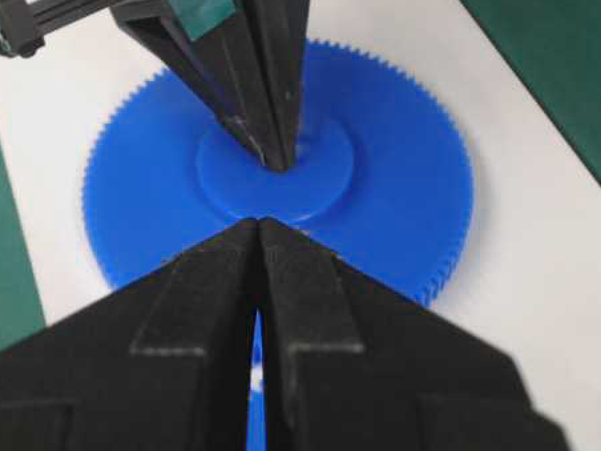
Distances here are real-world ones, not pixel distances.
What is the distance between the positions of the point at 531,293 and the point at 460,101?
0.098m

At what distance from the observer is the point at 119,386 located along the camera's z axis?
0.258 ft

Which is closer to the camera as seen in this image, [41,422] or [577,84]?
[41,422]

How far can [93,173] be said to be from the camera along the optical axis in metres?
0.343

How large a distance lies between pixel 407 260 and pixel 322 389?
23.8cm

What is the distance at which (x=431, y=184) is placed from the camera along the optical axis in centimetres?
33.2

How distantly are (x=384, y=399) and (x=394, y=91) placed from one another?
292 mm

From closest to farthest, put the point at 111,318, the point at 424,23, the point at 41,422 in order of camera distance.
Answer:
the point at 41,422 → the point at 111,318 → the point at 424,23

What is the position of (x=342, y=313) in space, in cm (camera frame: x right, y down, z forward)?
(0.5, 1.0, 9.9)

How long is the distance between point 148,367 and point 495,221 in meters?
0.282

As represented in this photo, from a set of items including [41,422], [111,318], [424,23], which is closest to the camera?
[41,422]

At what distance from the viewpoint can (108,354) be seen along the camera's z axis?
8.5cm

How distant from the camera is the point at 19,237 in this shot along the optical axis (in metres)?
0.356

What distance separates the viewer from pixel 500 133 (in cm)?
37.4

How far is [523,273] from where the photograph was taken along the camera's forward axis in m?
0.335

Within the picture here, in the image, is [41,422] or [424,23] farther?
[424,23]

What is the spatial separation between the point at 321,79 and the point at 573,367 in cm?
15.2

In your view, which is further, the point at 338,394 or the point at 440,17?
the point at 440,17

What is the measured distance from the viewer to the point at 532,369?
0.311 meters

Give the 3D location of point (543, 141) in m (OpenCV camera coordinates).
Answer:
(0.103, -0.036, 0.372)

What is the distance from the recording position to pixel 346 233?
322 millimetres

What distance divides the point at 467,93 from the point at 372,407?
1.065 feet

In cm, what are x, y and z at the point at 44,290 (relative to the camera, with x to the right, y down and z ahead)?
(-10.1, 2.6, 33.7)
